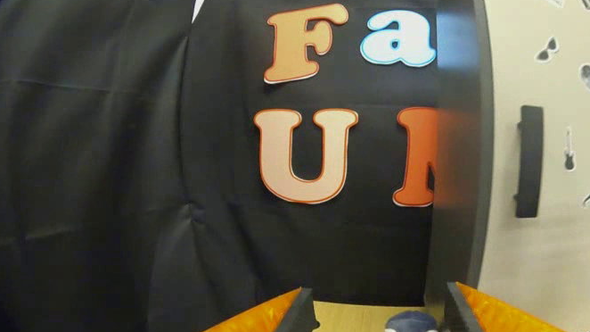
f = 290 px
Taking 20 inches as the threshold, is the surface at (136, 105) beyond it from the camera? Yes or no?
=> yes
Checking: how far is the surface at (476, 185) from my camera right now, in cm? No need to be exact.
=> 31 centimetres
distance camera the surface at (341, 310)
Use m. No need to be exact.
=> 0.77 metres
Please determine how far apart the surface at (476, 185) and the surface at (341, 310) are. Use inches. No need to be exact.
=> 26 inches
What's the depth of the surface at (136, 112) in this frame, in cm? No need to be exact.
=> 76 centimetres
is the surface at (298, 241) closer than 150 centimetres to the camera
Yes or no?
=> yes
